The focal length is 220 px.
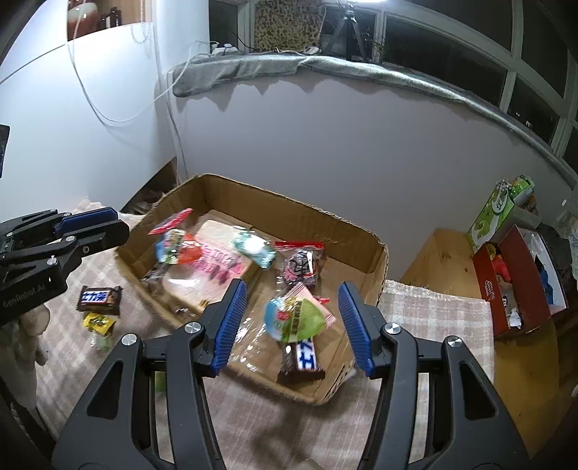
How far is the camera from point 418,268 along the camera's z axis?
72.3 centimetres

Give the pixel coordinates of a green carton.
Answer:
(495, 213)

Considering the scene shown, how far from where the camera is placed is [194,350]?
0.216 feet

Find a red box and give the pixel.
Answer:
(520,275)

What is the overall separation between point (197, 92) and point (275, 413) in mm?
728

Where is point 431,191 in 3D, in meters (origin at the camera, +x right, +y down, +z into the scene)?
(0.427, -0.111, 0.567)

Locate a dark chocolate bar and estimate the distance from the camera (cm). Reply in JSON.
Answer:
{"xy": [303, 362], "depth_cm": 16.0}

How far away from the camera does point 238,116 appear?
56.9 cm

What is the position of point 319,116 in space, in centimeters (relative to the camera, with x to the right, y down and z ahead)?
(7.8, -28.7, 51.7)

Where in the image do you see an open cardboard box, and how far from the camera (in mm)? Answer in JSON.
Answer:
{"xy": [253, 195], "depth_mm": 266}

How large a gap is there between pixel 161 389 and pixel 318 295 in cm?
19.6

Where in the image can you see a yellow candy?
[98,322]

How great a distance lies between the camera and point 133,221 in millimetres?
304

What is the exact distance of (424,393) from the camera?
149mm

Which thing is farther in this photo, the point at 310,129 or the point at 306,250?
the point at 310,129

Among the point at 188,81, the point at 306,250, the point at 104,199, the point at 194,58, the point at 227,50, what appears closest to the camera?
the point at 306,250

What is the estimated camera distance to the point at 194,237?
22.7 centimetres

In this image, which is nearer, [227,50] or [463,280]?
[463,280]

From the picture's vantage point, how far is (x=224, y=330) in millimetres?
78

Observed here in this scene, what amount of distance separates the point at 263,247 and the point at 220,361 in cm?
17.0

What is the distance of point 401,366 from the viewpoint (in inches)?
2.15

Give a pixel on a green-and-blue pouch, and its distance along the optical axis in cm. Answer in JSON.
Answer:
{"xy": [296, 318], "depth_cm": 17.2}

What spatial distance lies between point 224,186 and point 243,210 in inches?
1.62
